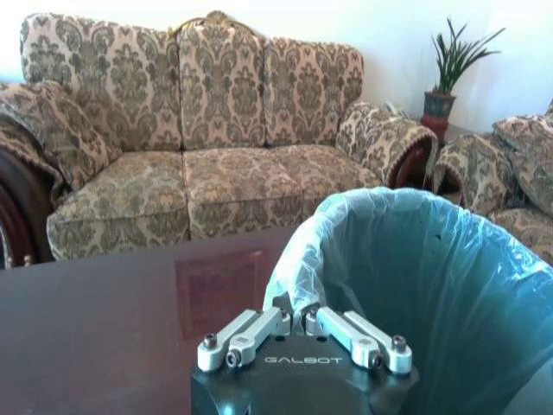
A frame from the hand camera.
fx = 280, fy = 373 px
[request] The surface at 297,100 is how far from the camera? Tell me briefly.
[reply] About 1.86 meters.
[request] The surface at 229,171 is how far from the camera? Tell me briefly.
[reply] About 1.43 meters.
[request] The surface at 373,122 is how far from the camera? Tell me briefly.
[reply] About 1.78 meters.
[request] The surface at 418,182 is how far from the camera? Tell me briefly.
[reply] About 1.72 meters.
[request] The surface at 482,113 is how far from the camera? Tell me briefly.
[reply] About 2.93 meters.
